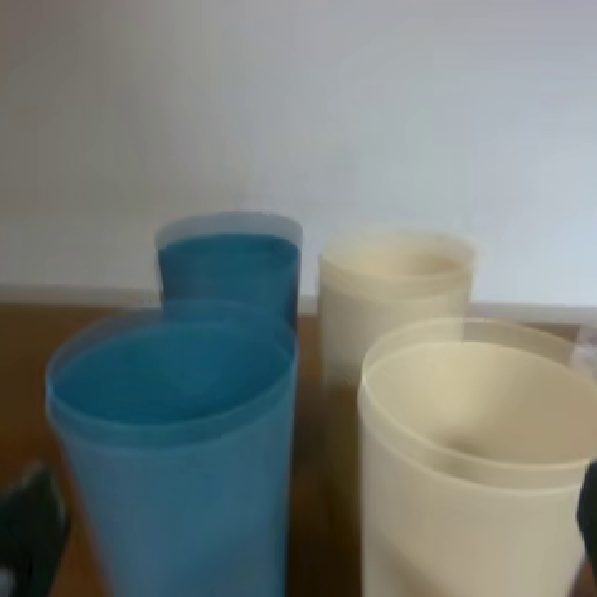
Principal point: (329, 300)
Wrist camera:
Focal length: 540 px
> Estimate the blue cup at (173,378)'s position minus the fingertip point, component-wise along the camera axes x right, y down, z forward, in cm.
(-7.0, 0.2, 15.2)
